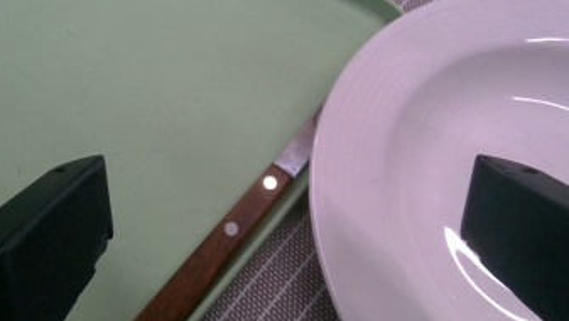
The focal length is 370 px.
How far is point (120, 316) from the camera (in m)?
0.16
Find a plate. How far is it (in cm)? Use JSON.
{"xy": [476, 80], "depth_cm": 17.7}
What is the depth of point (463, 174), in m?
0.17
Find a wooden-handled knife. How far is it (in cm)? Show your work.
Position in the image: (162, 316)
Endpoints: (219, 222), (244, 243)
Size in the image = √((244 − 219)² + (243 − 222)²) = 33 px
Real size ≈ 1.4 cm
Depth = focal length × real size ÷ size in the image = 370 × 1.4 ÷ 33 = 15.7 cm
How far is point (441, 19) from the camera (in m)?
0.17
